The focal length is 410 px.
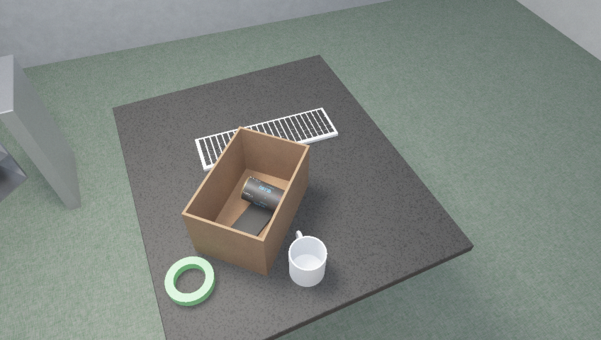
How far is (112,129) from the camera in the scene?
240.9 cm

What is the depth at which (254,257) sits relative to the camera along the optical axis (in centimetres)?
94.7

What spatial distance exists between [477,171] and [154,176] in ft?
5.742

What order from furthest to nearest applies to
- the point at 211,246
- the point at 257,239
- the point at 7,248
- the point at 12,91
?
the point at 7,248 > the point at 12,91 > the point at 211,246 > the point at 257,239

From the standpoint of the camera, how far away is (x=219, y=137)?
1.279m

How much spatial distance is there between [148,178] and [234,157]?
0.285 m

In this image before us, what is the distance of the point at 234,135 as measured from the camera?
1071 mm

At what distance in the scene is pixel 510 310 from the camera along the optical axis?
68.75 inches

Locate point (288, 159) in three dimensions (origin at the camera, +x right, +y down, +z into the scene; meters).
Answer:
(-0.032, -0.030, 1.112)

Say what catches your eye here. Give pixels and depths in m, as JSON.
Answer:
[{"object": "mug", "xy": [307, 258], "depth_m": 1.028}, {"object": "can", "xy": [261, 193], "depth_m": 1.067}]

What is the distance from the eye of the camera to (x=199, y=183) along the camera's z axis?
1.181m

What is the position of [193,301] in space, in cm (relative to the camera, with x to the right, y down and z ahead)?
(-24.6, 30.3, 93.8)

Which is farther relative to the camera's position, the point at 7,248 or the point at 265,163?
the point at 7,248

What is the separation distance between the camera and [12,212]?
2.029 metres

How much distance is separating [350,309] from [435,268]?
44.7cm

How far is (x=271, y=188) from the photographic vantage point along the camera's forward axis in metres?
1.079

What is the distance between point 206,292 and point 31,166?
1812 mm

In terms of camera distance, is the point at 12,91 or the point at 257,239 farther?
the point at 12,91
